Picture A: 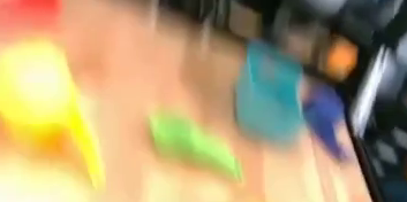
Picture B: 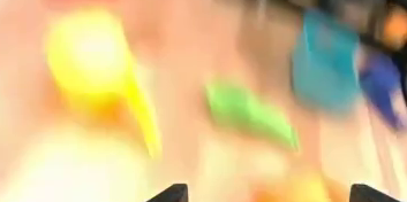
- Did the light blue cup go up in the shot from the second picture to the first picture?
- no
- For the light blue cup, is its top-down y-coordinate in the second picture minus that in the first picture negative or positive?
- negative
